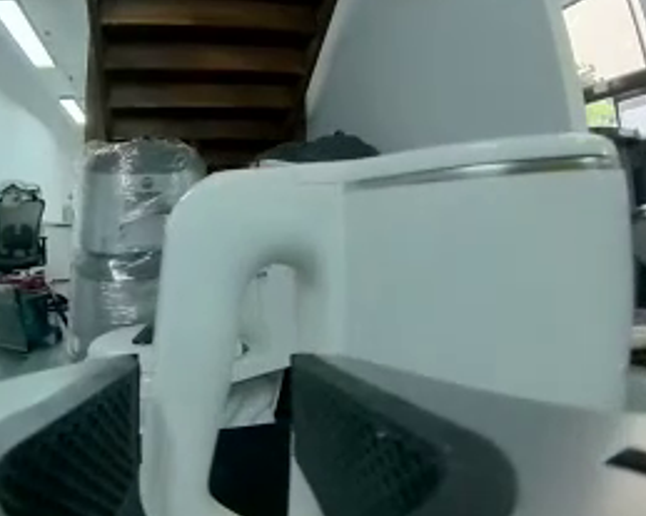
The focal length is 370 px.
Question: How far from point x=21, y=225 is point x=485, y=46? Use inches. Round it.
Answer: 167 inches

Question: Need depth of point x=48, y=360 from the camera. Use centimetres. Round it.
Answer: 195 centimetres

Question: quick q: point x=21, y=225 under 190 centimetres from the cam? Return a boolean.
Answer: False

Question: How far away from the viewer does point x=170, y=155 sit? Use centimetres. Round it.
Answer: 132 centimetres

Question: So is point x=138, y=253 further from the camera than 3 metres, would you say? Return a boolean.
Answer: False

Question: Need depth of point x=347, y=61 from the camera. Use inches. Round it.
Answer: 77 inches

